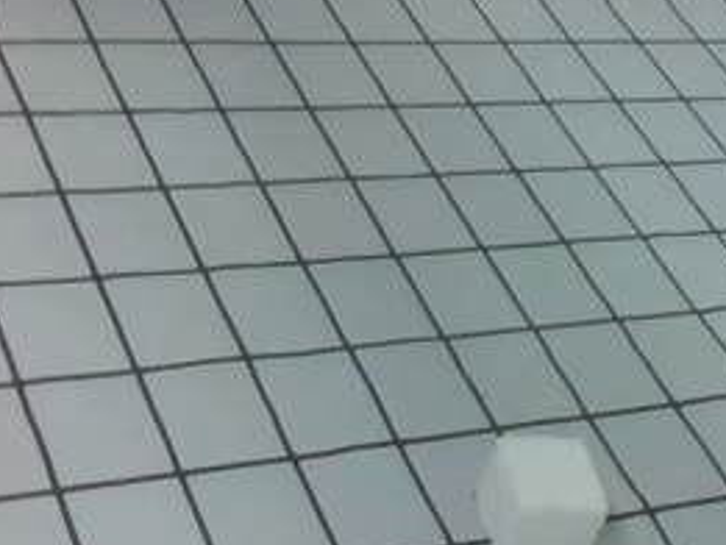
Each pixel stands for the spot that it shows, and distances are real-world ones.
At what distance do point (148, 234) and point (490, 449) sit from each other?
144mm

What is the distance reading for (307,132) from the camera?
2.197 ft

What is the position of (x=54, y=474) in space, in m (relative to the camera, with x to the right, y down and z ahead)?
(-0.093, 0.061, 0.516)

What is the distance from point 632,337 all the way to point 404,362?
0.10 metres

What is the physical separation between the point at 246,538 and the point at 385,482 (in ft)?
0.17

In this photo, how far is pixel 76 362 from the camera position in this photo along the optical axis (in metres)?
0.55

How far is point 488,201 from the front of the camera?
0.67m

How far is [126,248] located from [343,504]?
0.13m

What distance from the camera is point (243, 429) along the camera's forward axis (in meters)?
0.55

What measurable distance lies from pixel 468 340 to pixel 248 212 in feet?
0.31

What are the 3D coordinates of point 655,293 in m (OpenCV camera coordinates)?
(0.114, 0.008, 0.648)

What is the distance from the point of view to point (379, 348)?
23.18 inches

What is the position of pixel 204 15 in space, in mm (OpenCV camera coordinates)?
(-65, -106, 711)

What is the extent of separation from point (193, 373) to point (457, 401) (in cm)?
9.1

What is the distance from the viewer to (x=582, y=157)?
2.320 ft

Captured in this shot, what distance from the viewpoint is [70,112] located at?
0.64 m

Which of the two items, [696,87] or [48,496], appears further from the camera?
[696,87]

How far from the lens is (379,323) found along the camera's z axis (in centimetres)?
59.9

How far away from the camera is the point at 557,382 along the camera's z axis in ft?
1.96
